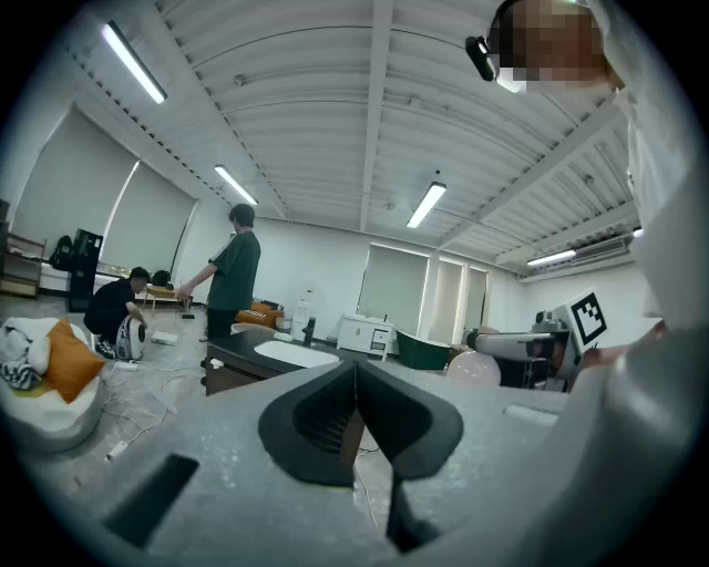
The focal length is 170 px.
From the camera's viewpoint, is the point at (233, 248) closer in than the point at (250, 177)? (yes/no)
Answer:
yes
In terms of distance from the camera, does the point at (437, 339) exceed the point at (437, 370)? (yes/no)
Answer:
yes
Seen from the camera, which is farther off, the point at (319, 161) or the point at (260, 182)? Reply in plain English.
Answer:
The point at (260, 182), it's more distant.
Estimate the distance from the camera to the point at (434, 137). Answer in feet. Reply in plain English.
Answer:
Depth: 4.6 feet.
